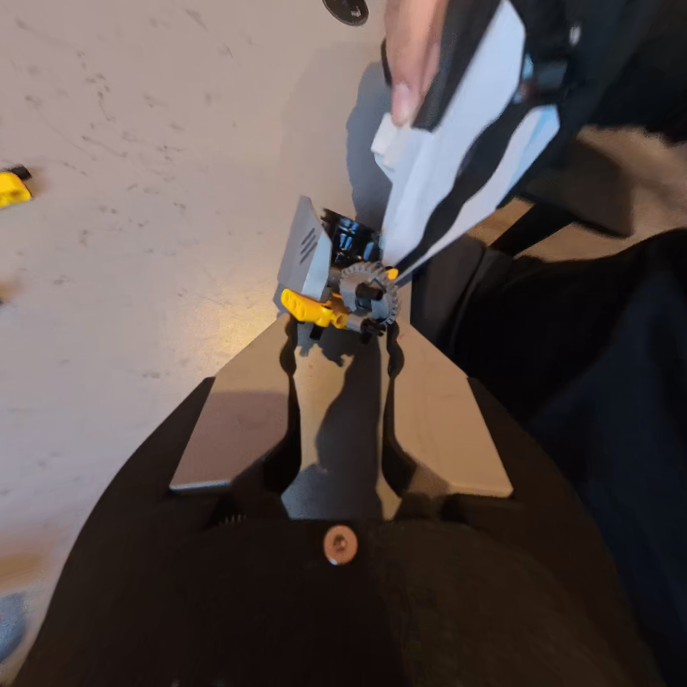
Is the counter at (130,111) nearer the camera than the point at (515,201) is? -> yes
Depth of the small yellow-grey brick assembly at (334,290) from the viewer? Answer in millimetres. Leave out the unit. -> 132
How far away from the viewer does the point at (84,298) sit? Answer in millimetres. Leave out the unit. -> 131
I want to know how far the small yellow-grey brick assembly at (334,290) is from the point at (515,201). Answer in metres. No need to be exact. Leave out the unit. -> 1.44
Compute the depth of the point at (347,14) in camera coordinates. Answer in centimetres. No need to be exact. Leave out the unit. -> 20
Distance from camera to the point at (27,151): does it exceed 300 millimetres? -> no
